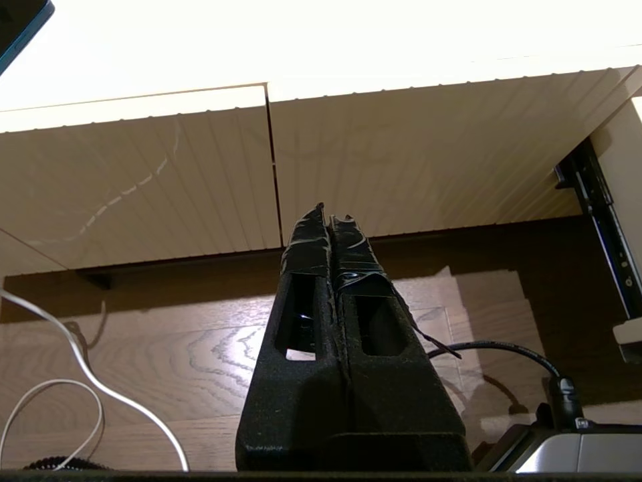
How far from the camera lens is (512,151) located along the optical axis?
449 millimetres

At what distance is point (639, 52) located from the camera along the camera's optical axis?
35.4cm

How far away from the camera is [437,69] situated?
1.112 feet

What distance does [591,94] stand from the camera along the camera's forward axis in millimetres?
377

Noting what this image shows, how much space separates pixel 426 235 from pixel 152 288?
0.47 metres

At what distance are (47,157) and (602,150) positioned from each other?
1.677 ft

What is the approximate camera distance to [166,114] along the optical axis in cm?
31.8

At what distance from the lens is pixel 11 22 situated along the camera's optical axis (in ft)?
1.09

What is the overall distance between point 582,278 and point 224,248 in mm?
581

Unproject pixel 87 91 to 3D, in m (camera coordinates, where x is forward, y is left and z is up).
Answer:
(0.321, 0.177, 0.113)

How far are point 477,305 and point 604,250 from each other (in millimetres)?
292

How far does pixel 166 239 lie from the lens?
0.53 m

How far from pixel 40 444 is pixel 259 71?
69.4 centimetres

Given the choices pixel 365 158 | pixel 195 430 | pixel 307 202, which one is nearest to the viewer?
pixel 365 158

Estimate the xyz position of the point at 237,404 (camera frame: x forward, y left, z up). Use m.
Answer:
(0.682, 0.133, -0.256)

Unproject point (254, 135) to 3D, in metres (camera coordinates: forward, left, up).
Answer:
(0.357, 0.055, 0.085)

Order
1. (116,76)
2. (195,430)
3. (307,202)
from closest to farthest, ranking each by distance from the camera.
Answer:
(116,76), (307,202), (195,430)

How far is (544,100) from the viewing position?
0.37 m

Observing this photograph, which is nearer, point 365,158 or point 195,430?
point 365,158

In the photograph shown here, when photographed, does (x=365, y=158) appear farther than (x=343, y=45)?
Yes

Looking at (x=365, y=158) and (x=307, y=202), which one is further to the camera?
(x=307, y=202)

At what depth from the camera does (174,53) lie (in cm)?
33.4

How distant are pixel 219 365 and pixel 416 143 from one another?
0.47 meters
